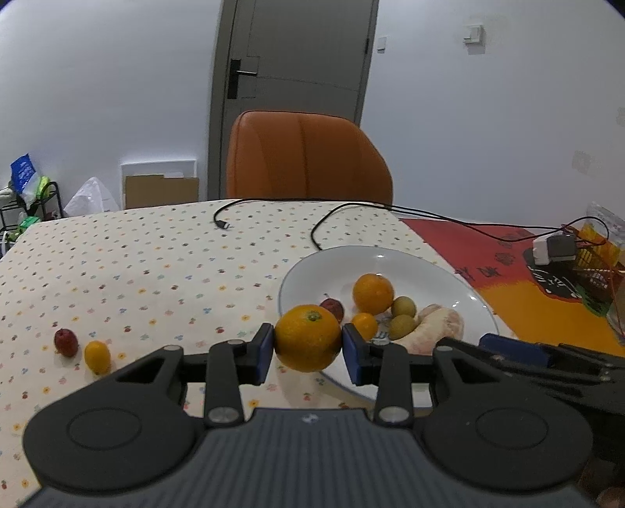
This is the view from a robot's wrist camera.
<question>What is the depth value of the white plate at (x=313, y=266)? In centimetres, please. No need to be exact.</question>
<answer>29cm</answer>
<question>Roughly how far is the worktop at (x=137, y=266) from the small red fruit at (x=65, y=342) in the actual scene? In centimetres, please. No need to be exact.</question>
<answer>14cm</answer>
<question>depth check: the worktop at (x=137, y=266) vs the small red fruit at (x=65, y=342), which is farther</question>
<answer>the worktop</answer>
<question>Which is the far one, pixel (x=191, y=345) or pixel (x=221, y=380)?</question>
<answer>pixel (x=191, y=345)</answer>
<question>Does the gap between the lens and pixel (x=224, y=187) exceed 90cm? Write 1 for yes and 0 for no.</question>
<answer>1</answer>
<question>Let me check the distance from the white plate at (x=313, y=266) to pixel (x=156, y=166). In centimetres, please. No need to be exact.</question>
<answer>151cm</answer>
<question>how far away is pixel (x=191, y=345) from pixel (x=224, y=187)
In centimetres, please. No need to be exact.</question>
<answer>153cm</answer>
